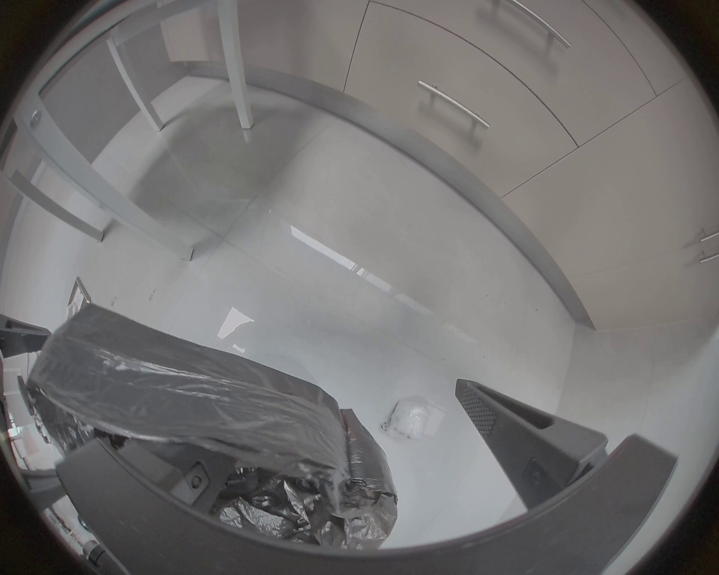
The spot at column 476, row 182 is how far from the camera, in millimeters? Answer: 407 mm
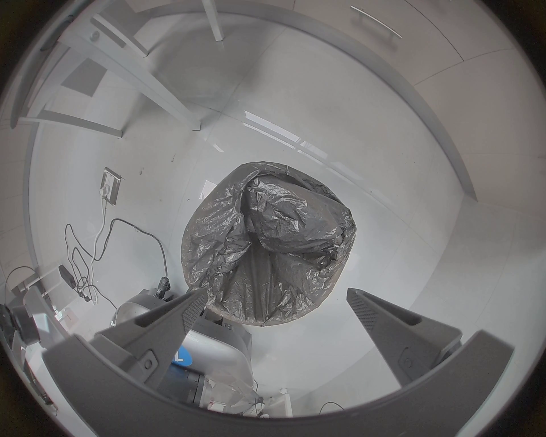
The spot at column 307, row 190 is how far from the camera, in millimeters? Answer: 176 mm
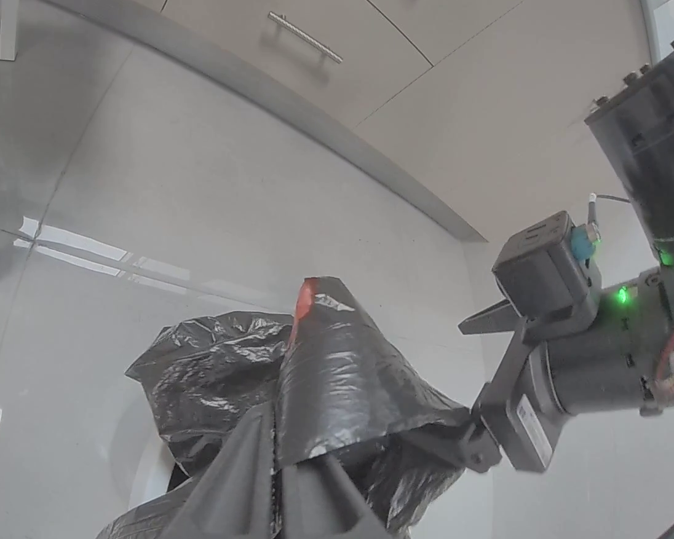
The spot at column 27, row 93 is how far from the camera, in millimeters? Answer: 283 mm
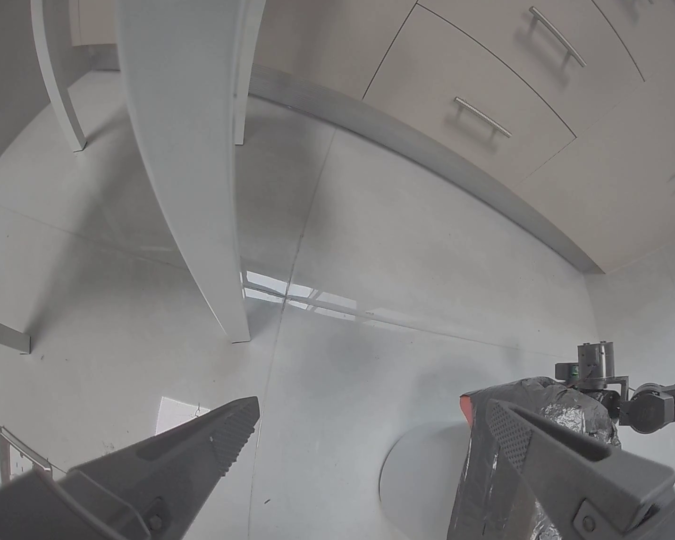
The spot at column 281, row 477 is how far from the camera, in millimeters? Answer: 246 mm
